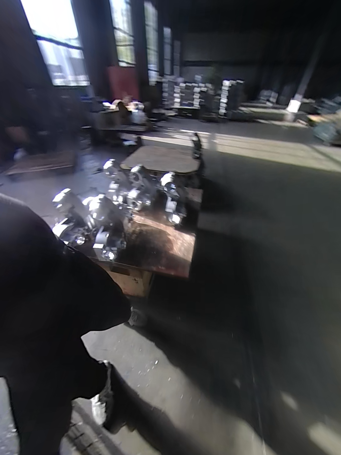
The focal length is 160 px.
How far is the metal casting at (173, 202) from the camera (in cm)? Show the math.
Opposite edges: (170, 171), (179, 226)
Actual span ≈ 42.7 cm
Span in pixels = sqrt((179 - 170)^2 + (226 - 171)^2) = 56 px
Distance = focal length * actual span / span in pixels = 160 * 42.7 / 56 = 122.0 cm
